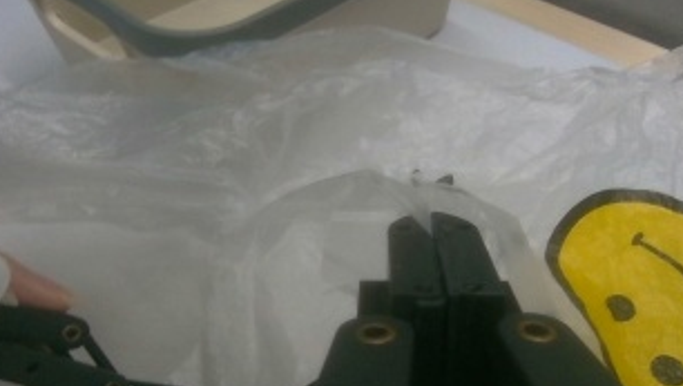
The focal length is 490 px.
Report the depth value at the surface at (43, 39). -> 38.9 centimetres
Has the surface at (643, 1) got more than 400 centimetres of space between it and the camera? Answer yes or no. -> no
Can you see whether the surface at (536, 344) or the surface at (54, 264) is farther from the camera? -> the surface at (54, 264)
